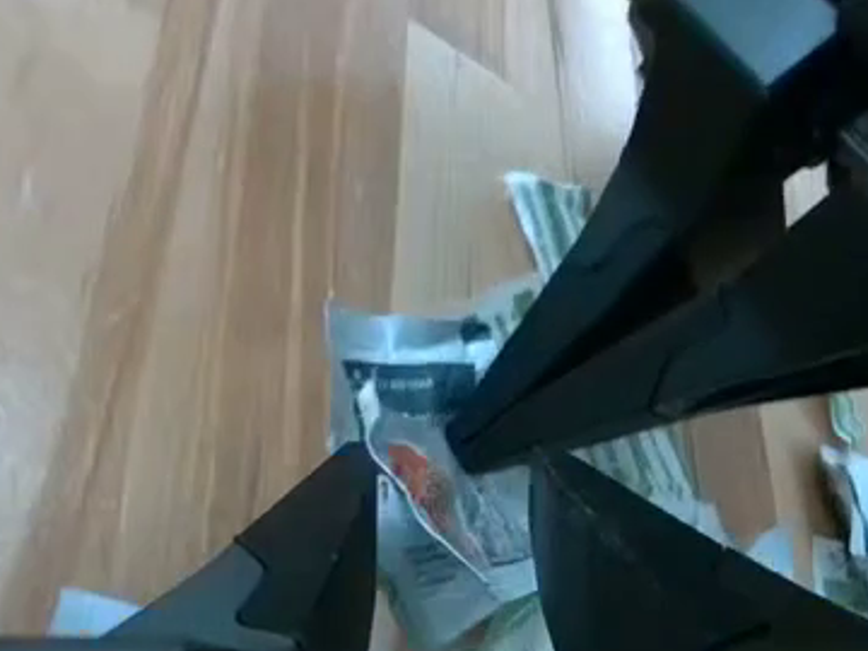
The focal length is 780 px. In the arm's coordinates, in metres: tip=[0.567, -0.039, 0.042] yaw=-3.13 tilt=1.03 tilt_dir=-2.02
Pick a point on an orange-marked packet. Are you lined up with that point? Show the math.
Orange-marked packet: at (425, 495)
Spot straight below the gripper: (386, 526)
Gap right in the picture ≈ 0.007 m
Gap up in the picture ≈ 0.007 m
Picture right, in the arm's axes = (cos(yaw), sin(yaw)) = (cos(-3.13), sin(-3.13)) = (-1.000, -0.012)
Picture up, in the arm's axes = (-sin(yaw), cos(yaw)) = (0.012, -1.000)
Move = gap right · picture right + gap up · picture up = 0.007 · (-1.000, -0.012) + 0.007 · (0.012, -1.000) = (-0.007, -0.007) m
Goal = tip + move = (0.567, -0.039) + (-0.007, -0.007) = (0.560, -0.046) m
Length of the move = √((-0.007)² + (-0.007)²) = 0.010 m
Lined up (within 0.02 m)? 0.010 < 0.02, so yes
